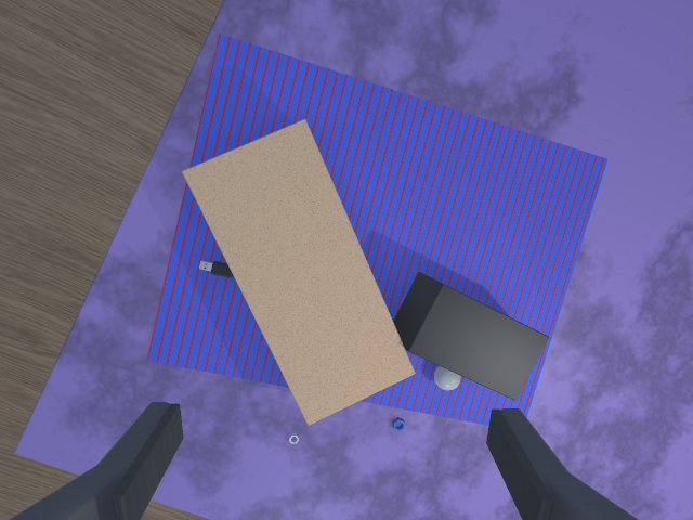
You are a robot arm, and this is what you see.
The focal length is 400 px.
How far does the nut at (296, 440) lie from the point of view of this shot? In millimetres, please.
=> 443 mm
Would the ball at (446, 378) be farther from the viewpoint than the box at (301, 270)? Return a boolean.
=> true
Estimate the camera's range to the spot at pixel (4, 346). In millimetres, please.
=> 1136 mm
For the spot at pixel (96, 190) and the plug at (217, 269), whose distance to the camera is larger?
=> the spot at pixel (96, 190)
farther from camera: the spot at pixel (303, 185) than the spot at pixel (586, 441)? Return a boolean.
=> false
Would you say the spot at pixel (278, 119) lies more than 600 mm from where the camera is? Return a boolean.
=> false
